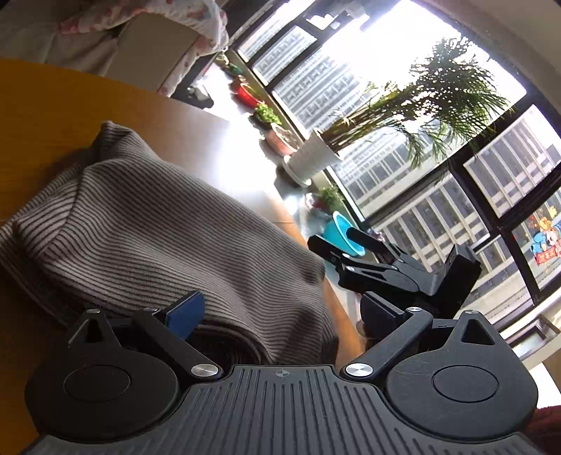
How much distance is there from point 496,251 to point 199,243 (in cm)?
215.6

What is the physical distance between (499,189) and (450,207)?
46.0 centimetres

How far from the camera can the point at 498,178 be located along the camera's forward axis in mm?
1486

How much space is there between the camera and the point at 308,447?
0.124 ft

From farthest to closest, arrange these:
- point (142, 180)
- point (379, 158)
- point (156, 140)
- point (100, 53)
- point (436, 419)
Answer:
point (379, 158) → point (100, 53) → point (156, 140) → point (142, 180) → point (436, 419)

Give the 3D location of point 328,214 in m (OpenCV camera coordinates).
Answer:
(0.383, -0.142, 2.100)

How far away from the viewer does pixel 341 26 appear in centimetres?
220.0

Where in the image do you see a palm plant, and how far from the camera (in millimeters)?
(431, 101), 1571 millimeters

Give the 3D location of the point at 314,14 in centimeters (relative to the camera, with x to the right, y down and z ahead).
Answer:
(36.1, -235.0, 209.4)

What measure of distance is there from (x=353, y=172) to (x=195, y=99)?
144.1 centimetres

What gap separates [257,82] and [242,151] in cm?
288.4

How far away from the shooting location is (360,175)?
218.6cm

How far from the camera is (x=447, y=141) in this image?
169.5 centimetres

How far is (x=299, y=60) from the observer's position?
8.492 feet

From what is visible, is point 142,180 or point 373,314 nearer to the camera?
point 373,314

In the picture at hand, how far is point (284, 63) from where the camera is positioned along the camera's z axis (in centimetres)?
275.5

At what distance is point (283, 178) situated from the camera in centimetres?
206.0

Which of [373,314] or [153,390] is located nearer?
[153,390]
